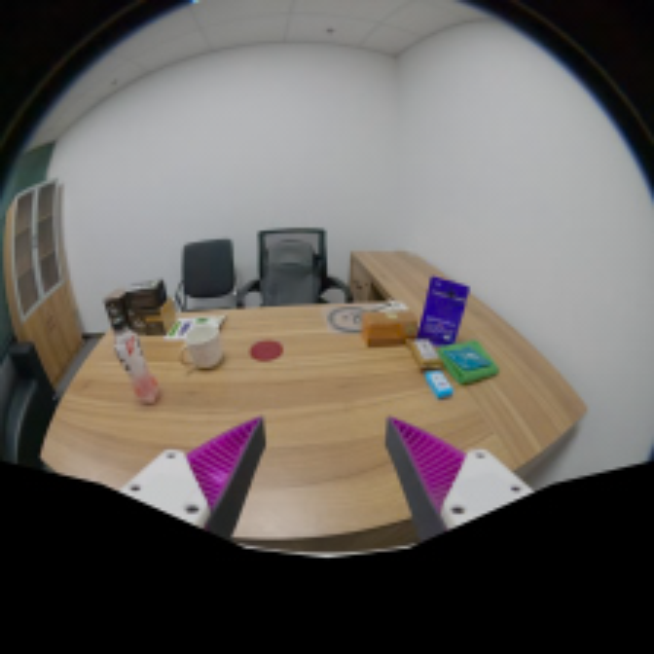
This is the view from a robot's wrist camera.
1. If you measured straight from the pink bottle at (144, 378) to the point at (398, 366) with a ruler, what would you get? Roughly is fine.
approx 0.61 m
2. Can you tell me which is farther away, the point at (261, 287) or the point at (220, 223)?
The point at (220, 223) lies farther out.
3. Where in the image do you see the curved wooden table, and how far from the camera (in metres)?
(308, 410), 0.50 m
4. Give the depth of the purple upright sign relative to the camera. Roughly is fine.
That's 0.68 m.
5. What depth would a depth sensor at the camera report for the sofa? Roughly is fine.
I can't answer that: there isn't a sofa in the photo.
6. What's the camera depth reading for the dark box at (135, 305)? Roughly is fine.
The dark box at (135, 305) sits about 0.64 m away.
